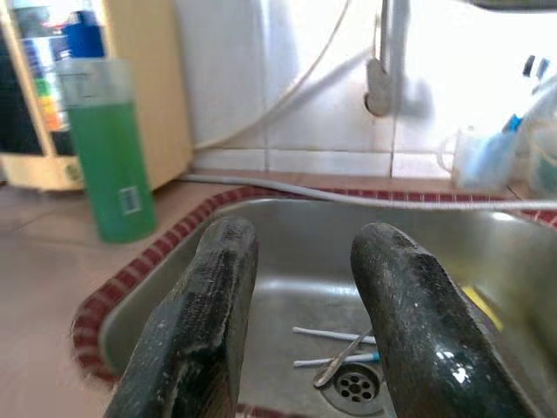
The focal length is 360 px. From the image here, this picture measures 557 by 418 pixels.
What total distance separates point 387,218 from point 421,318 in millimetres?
396

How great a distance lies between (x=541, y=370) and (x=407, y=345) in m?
0.40

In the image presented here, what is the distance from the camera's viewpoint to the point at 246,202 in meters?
0.47

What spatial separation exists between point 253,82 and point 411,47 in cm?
21.5

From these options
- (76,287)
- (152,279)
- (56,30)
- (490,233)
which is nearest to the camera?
(76,287)

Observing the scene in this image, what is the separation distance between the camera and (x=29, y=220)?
40.2 centimetres

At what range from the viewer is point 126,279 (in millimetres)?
296

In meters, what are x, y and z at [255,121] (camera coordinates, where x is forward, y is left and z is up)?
(0.518, 0.039, 0.125)

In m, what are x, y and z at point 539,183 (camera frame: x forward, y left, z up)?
(0.390, -0.285, 0.026)

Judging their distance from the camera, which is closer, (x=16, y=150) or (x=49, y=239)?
(x=49, y=239)

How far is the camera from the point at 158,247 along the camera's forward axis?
13.60 inches

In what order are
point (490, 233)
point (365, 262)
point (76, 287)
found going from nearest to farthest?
point (365, 262) → point (76, 287) → point (490, 233)

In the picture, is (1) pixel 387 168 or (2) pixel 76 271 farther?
(1) pixel 387 168

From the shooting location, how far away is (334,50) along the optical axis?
46.9cm

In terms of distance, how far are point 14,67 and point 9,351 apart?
318mm

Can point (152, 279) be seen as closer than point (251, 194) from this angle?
Yes

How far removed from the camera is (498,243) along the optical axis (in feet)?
1.35

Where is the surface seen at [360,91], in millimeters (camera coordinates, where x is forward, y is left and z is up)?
(480, -107, 157)

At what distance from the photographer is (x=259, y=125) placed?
20.76 inches

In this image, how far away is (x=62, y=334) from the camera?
0.759 feet

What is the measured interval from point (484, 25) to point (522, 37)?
0.05m

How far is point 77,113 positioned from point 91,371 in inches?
8.37

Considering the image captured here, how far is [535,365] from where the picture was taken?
1.185 feet
